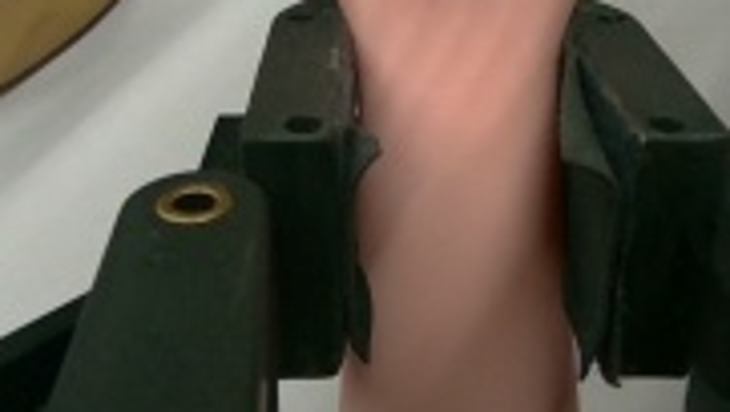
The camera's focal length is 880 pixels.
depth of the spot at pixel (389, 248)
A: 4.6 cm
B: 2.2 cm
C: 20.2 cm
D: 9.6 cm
D
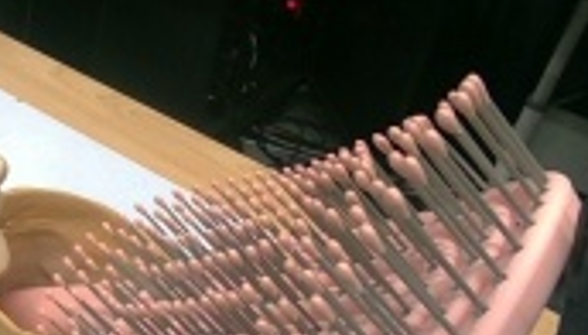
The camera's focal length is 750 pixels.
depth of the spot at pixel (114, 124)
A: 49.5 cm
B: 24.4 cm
A
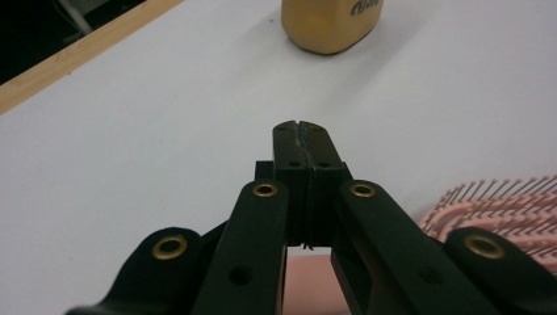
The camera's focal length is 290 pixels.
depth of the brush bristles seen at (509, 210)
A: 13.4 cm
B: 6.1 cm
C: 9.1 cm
A
